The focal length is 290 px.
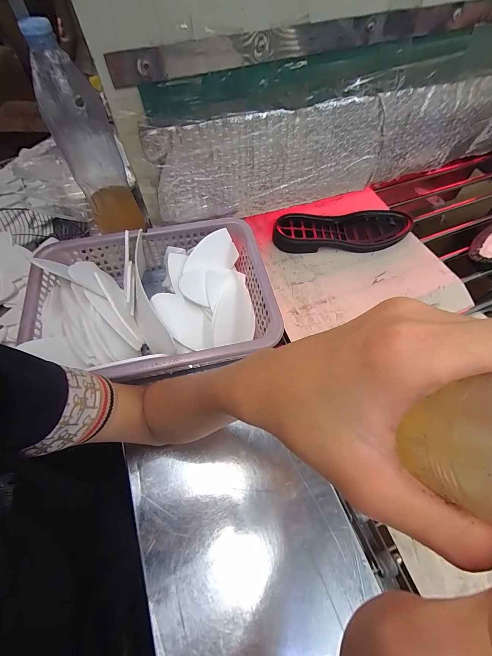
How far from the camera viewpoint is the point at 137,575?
0.298 meters

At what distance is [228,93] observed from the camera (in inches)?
14.30

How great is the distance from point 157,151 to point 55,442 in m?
0.363

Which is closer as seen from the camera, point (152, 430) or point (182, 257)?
point (152, 430)

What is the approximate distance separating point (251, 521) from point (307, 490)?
0.240 ft

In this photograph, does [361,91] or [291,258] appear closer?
[361,91]

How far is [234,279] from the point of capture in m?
0.456

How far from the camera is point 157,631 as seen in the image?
0.932 feet

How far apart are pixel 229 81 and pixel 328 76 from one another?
0.133m

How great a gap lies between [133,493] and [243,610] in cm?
16.6

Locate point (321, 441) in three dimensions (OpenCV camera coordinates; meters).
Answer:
(0.033, 0.049, 0.126)

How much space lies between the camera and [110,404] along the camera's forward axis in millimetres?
287

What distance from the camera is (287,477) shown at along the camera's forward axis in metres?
0.357

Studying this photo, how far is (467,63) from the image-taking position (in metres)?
0.418

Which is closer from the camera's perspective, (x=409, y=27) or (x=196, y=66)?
(x=196, y=66)

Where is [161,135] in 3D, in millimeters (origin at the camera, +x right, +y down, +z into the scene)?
(-109, -247, 375)

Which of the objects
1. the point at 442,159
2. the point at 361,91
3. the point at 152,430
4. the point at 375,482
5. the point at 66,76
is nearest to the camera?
the point at 375,482

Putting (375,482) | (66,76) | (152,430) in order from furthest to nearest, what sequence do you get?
(66,76), (152,430), (375,482)

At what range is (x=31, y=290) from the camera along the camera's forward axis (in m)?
0.394

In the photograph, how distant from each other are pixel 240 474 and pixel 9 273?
0.616 m

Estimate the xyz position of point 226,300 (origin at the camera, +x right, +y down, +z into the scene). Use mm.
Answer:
(-30, -41, 443)

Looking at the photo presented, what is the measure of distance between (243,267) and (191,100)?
0.233m

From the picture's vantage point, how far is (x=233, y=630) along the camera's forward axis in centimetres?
29.0
